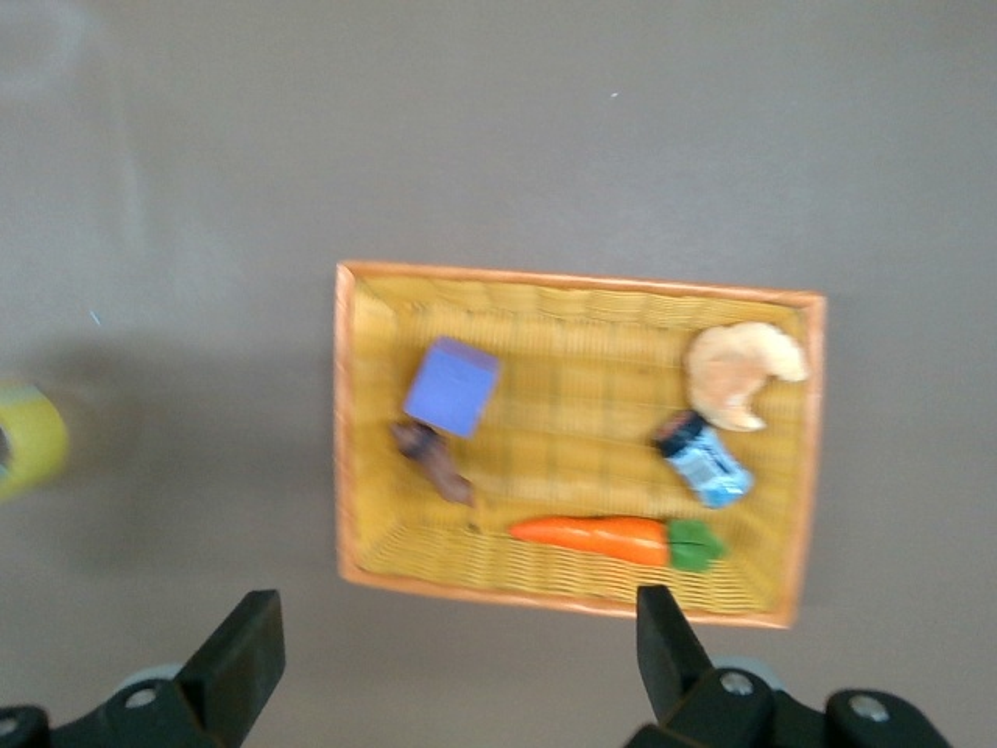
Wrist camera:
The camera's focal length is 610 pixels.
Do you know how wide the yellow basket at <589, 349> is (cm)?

I'd say 28.3 cm.

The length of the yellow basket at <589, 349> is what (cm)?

I'd guess 39.7 cm.

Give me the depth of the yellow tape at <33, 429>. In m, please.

Around 0.581 m.

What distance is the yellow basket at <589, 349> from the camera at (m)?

That's 0.547 m.

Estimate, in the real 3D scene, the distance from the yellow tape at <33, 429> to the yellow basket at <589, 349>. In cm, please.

Estimated: 54.2 cm.

